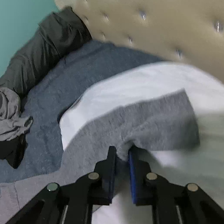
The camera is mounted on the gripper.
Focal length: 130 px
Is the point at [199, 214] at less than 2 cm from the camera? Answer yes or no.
No.
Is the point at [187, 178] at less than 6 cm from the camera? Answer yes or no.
No.
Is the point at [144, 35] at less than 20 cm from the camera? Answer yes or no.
No.
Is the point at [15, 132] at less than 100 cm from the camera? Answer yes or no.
Yes.
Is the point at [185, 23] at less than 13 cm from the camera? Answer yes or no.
No.
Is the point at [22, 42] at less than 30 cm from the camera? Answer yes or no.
No.
